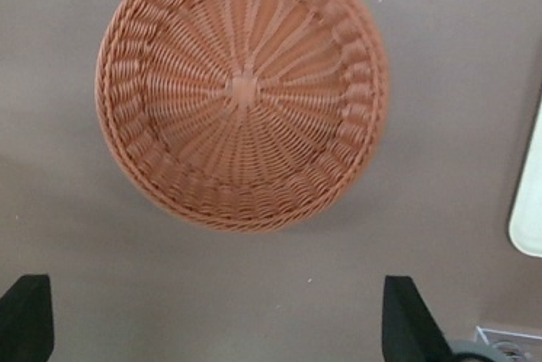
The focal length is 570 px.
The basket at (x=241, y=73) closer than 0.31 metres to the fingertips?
No.
